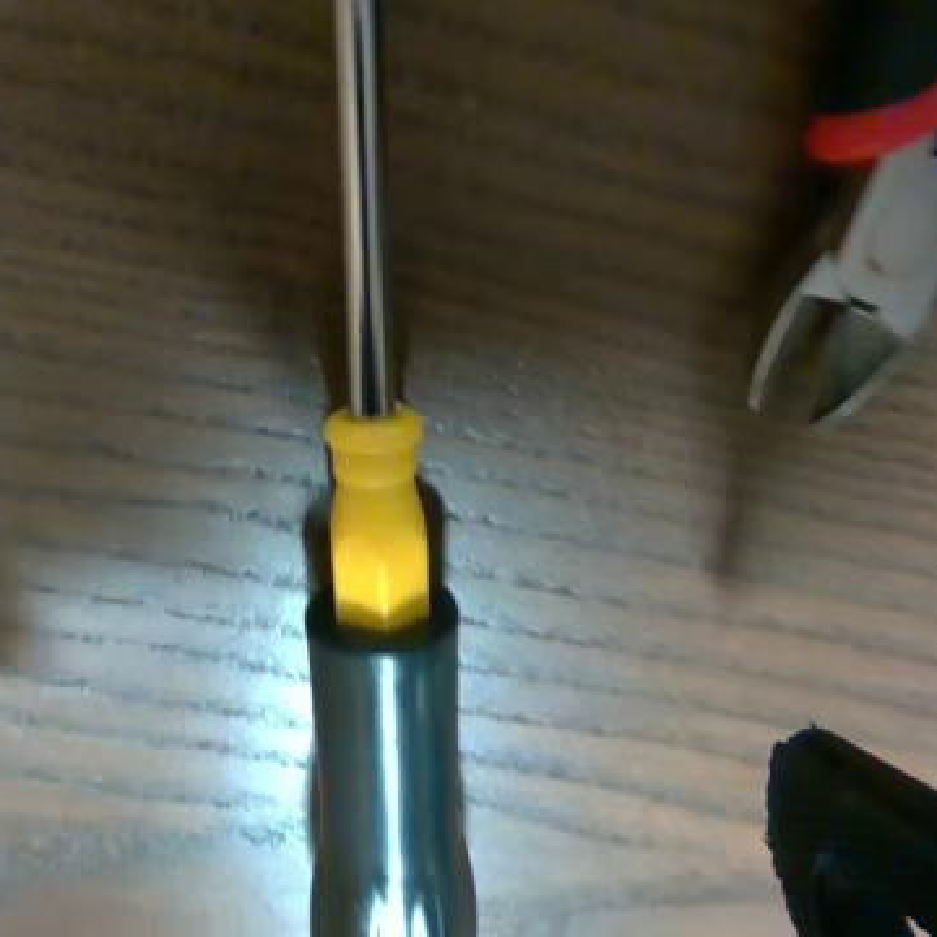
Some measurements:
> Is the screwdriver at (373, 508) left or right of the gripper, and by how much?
right: 0.3 centimeters
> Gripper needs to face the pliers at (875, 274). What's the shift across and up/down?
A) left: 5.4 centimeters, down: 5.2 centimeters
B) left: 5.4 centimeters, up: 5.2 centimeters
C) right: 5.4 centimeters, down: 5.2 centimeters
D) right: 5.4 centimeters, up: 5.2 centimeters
D
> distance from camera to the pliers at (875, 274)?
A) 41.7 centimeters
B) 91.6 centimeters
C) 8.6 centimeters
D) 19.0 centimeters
C
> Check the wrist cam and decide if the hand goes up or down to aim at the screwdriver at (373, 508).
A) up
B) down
A
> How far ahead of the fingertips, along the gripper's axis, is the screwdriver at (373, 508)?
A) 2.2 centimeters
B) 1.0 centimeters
B
